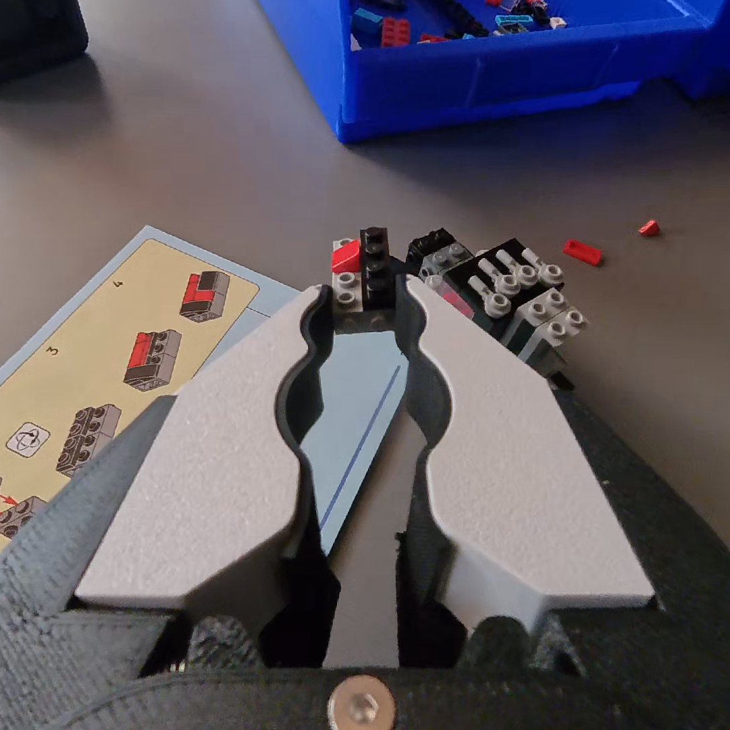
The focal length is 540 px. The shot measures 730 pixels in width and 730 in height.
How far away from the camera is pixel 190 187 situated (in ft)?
0.784

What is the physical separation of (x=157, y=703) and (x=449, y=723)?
27 millimetres

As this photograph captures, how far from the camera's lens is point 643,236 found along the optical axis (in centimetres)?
26.0

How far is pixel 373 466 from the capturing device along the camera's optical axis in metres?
0.183

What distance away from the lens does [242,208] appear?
23.6cm

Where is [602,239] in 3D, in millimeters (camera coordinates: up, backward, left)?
(60, -255, -111)

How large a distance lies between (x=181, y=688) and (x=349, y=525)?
120mm

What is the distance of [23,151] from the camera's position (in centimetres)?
23.8

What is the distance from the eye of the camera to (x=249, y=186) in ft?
0.802

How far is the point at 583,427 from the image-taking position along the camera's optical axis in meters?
0.088

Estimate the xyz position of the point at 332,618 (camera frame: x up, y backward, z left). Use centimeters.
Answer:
(-7.1, -15.7, 0.9)

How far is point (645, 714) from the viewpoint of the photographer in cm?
5.2

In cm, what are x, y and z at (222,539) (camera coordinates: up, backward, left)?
(-2.2, -7.1, 1.8)

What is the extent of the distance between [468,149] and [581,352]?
0.419 feet

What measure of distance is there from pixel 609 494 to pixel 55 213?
232 mm

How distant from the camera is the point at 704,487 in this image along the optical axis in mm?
194
